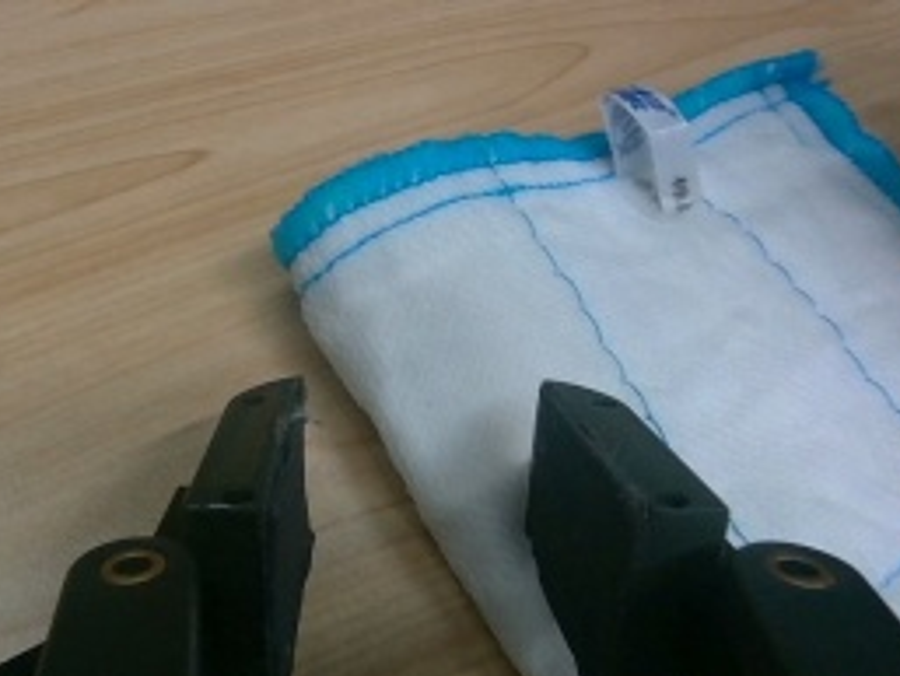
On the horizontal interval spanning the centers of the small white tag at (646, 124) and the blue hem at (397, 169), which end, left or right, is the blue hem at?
Left.
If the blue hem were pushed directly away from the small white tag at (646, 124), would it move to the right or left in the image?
Left.
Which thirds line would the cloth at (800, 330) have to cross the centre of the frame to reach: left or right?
Left.
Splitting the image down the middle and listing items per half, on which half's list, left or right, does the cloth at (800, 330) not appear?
Left.
